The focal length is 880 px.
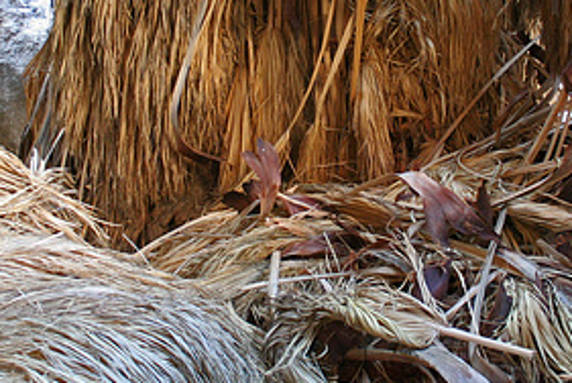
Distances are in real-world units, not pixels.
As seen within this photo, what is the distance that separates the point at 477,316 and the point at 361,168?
0.71 metres

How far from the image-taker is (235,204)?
1973 mm

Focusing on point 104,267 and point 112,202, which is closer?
point 104,267

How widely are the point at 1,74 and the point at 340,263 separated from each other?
573 cm

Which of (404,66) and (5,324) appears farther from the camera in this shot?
(404,66)

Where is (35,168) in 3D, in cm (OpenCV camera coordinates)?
(-58, -6, 207)

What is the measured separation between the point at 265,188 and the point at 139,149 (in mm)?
382

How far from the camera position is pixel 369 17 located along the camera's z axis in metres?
2.13

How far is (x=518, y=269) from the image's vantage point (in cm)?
161

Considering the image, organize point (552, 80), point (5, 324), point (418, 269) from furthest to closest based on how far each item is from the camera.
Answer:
1. point (552, 80)
2. point (418, 269)
3. point (5, 324)

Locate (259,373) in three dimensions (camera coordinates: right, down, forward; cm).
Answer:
(-4, 29, 145)

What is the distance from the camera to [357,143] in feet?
7.08

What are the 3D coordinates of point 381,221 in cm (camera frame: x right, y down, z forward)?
(20, 6, 184)

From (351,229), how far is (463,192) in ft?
0.86

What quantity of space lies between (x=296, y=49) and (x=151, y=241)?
23.0 inches

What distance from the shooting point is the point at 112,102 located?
209 cm

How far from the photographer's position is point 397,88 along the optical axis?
7.11ft

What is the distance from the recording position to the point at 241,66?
2.15 meters

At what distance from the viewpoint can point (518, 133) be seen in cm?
213

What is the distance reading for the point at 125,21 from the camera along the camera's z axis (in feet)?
6.81

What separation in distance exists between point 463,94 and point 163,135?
0.74m

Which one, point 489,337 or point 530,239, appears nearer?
point 489,337

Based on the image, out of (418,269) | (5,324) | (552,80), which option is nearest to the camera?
(5,324)
